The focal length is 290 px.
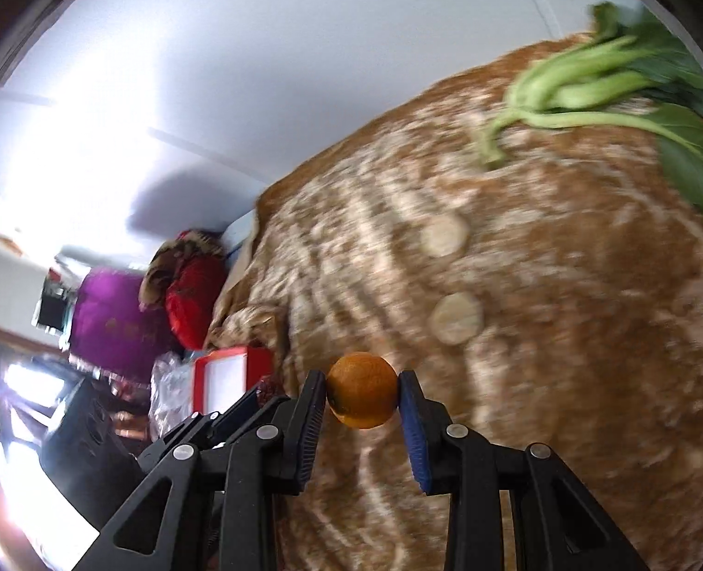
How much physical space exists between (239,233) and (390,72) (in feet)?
1.14

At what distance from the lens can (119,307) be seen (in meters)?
0.49

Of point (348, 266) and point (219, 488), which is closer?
point (219, 488)

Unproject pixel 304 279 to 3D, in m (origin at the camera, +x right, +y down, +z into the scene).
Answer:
(-0.045, -0.005, 0.271)

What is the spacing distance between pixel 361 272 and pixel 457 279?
8.2cm

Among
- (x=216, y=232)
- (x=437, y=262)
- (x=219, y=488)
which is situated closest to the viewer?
(x=219, y=488)

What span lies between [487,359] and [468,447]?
8.5 centimetres

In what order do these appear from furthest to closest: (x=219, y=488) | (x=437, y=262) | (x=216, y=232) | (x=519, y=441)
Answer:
(x=216, y=232) > (x=437, y=262) > (x=519, y=441) > (x=219, y=488)

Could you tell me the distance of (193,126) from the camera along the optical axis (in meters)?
0.26

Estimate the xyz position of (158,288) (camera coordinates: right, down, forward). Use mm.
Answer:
(-380, 0, 469)

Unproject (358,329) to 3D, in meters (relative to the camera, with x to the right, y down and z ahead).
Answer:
(0.005, 0.033, 0.213)

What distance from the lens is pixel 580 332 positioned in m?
0.10

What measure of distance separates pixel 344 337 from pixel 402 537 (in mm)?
159

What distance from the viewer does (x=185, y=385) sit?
0.47m

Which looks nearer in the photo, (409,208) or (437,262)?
(437,262)

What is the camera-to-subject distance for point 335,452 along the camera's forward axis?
20.0 centimetres

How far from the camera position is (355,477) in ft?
0.60

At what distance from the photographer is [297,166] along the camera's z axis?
0.34 metres

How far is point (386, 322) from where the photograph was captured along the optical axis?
195 mm

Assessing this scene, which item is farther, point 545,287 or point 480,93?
point 480,93

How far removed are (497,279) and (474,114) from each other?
0.14 metres

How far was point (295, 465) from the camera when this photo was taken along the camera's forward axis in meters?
0.07

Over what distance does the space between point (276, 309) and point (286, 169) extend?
0.19 meters
